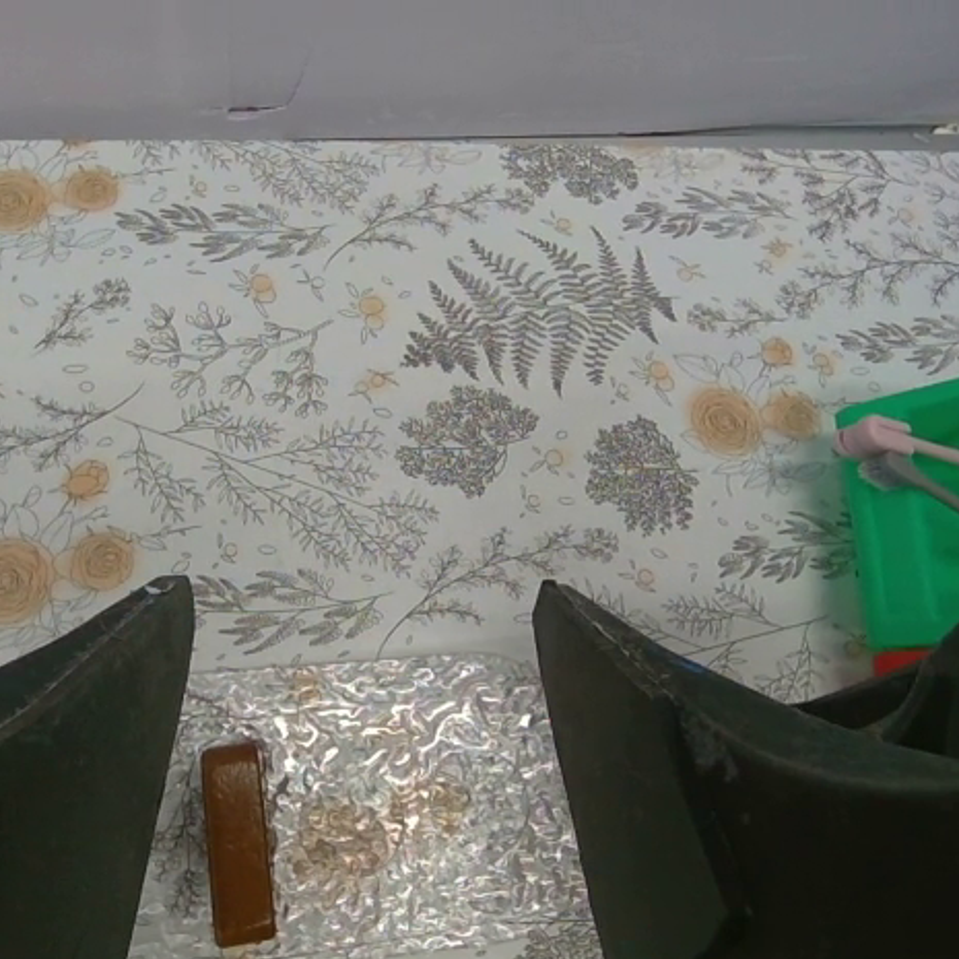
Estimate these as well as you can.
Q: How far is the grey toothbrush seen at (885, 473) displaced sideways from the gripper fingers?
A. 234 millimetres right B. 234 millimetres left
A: A
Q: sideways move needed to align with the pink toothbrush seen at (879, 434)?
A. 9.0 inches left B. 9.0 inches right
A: B
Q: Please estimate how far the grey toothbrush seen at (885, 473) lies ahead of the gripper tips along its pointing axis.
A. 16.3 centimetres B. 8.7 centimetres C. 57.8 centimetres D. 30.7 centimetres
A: A
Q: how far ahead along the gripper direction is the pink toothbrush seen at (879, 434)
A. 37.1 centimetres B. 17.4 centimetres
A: B
